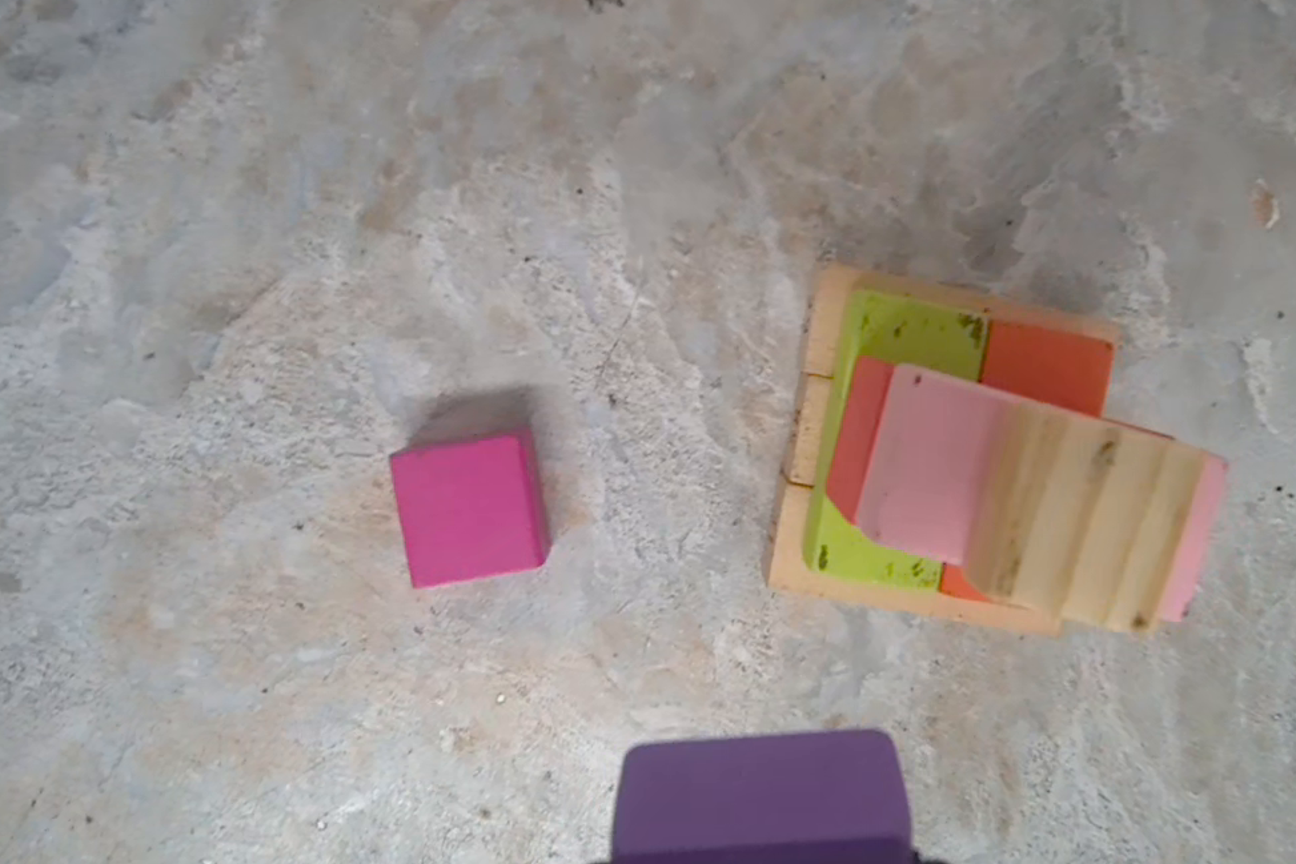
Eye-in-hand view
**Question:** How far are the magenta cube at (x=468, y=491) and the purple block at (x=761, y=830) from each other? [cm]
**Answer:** 13.8 cm

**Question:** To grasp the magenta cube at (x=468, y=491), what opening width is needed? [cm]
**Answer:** 3.2 cm

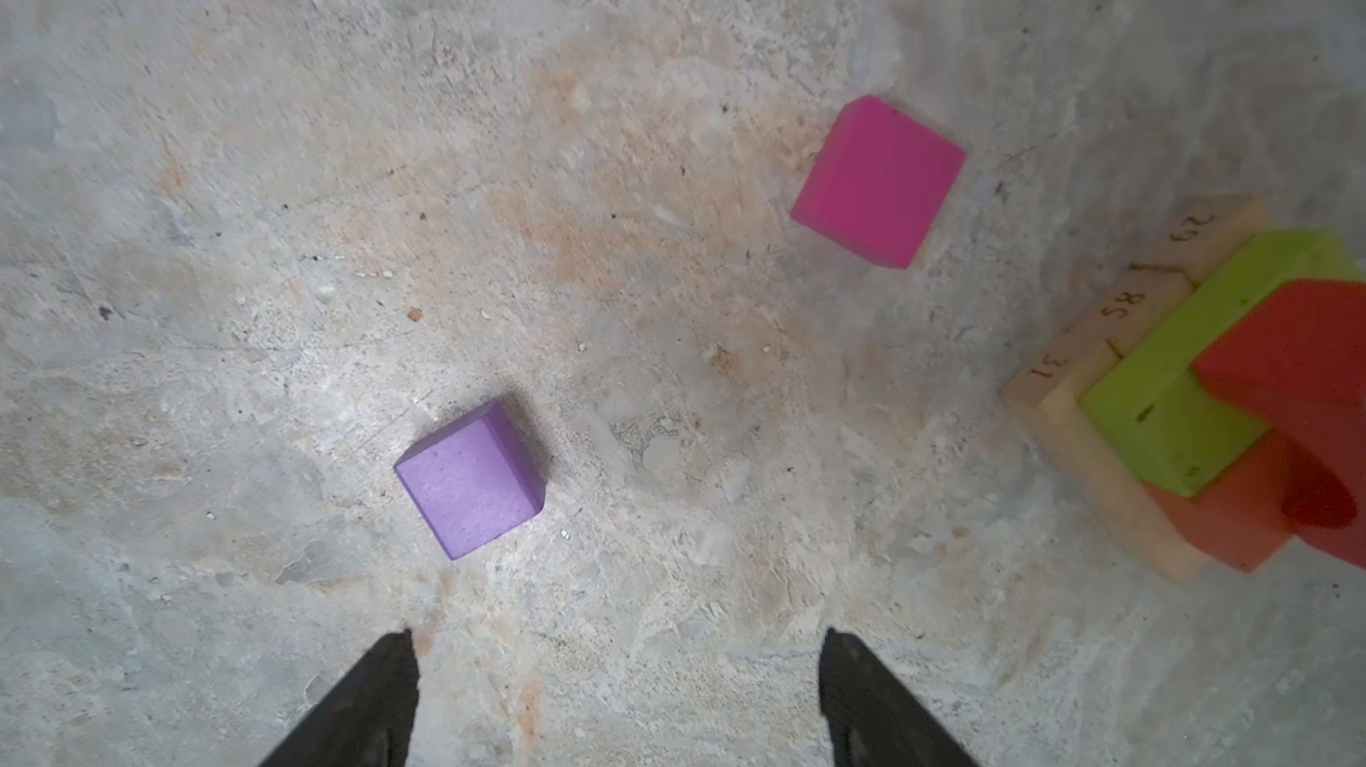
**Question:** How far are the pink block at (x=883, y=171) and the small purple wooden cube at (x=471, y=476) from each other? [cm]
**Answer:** 12.7 cm

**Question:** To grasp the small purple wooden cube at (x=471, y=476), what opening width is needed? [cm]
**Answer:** 3.1 cm

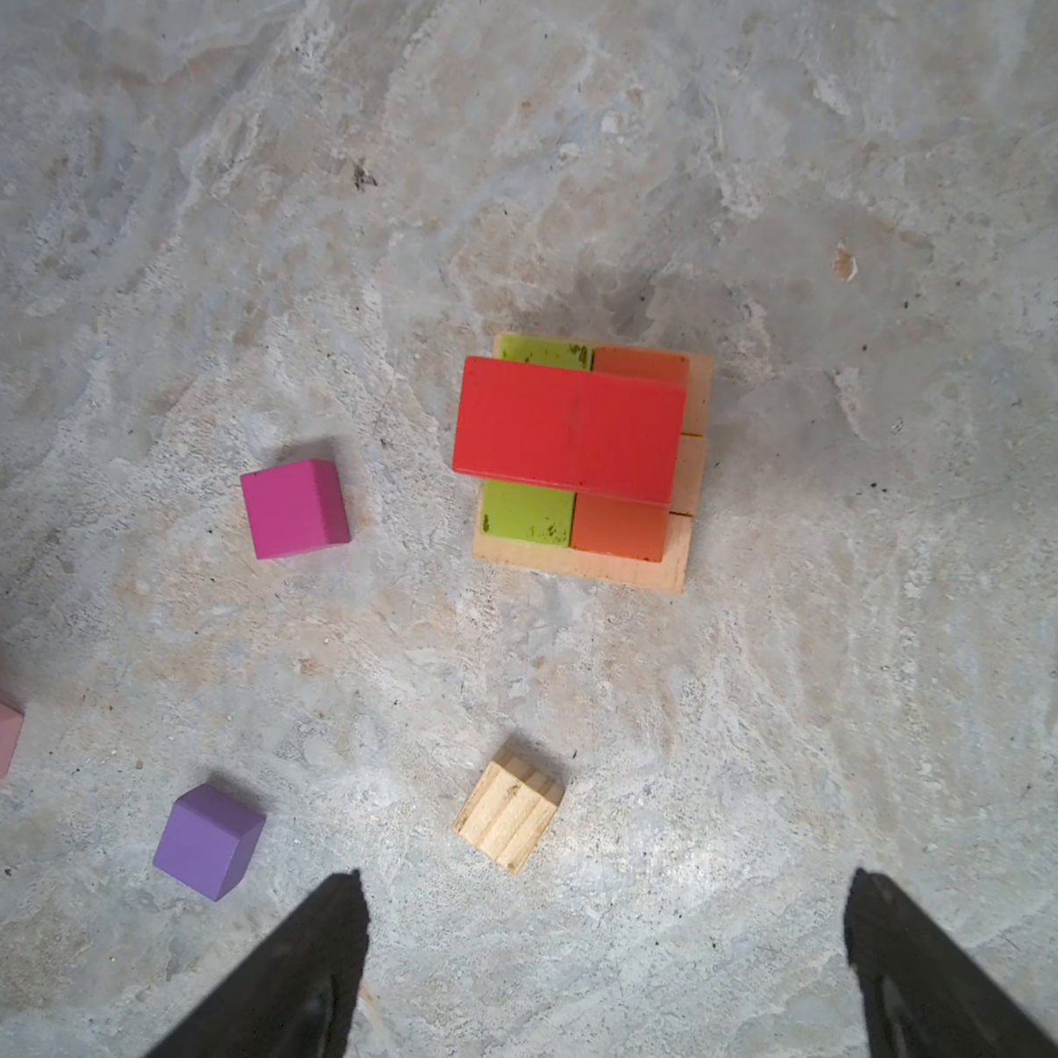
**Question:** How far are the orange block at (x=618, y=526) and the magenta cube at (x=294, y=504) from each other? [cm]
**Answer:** 12.0 cm

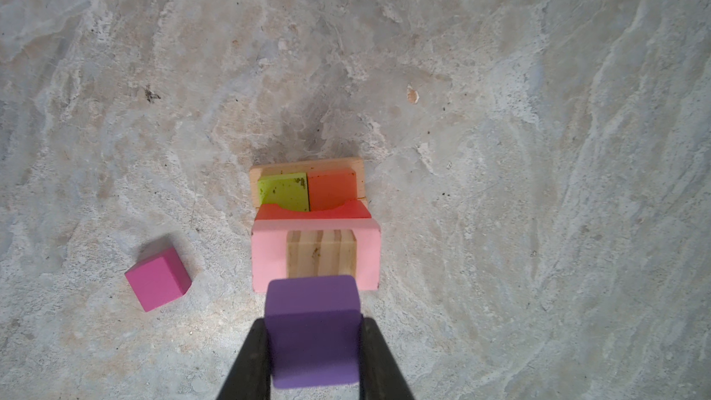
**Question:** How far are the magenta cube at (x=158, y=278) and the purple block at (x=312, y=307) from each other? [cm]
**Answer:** 15.2 cm

